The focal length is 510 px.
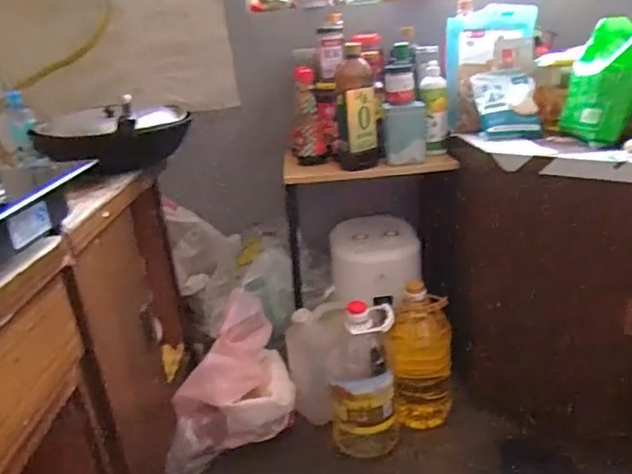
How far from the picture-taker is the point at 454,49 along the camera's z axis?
4.021 ft

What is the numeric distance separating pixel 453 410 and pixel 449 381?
0.068 metres

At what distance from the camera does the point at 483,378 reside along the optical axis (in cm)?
117.5

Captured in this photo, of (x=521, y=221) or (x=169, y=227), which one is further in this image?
(x=169, y=227)

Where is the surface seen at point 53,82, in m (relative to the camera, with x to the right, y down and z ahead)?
(-0.670, -0.395, 1.351)

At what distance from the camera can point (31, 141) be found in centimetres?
117.8

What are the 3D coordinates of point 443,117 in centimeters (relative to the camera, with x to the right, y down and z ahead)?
(31.0, -29.1, 121.9)

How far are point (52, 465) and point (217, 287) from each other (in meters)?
0.671

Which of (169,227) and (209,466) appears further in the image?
(169,227)

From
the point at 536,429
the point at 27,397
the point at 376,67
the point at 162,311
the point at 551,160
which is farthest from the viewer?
the point at 162,311

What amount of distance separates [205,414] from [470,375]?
62.8 centimetres

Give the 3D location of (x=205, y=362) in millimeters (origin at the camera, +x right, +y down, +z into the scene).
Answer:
(-254, 291, 1201)

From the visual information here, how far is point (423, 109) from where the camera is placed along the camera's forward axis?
46.02 inches

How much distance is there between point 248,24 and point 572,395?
3.970 feet

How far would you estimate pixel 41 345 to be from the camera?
0.653 meters

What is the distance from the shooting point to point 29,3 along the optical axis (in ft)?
4.663

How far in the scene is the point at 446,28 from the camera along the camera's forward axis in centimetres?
122.2

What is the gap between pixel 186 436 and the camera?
117.6 centimetres

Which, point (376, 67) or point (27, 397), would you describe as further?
point (376, 67)

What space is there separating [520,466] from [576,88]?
821 millimetres

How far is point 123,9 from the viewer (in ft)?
4.458

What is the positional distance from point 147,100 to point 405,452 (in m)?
1.156

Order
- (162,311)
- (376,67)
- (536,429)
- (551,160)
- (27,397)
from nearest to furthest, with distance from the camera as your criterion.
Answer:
(27,397) < (551,160) < (536,429) < (376,67) < (162,311)
